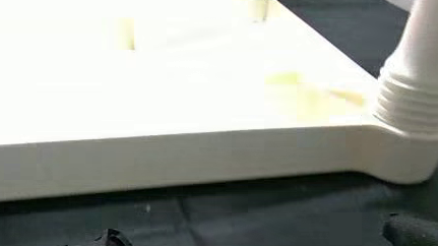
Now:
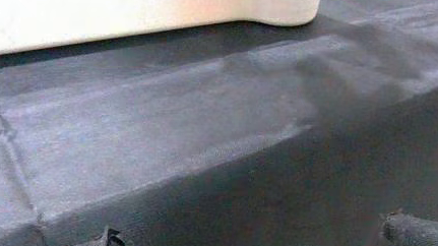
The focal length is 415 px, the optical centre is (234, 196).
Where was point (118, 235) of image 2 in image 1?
on the gripper
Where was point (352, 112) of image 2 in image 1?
out of view
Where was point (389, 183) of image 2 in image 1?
out of view
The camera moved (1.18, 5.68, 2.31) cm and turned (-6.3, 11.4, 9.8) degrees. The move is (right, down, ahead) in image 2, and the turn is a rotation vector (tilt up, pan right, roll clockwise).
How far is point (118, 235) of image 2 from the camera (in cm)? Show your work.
In image 1: it moves with the camera, so can't triangulate
Depth ≈ 9.9 cm
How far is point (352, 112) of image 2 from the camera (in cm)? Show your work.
In image 1: out of view, so can't triangulate
Depth ≈ 20.1 cm
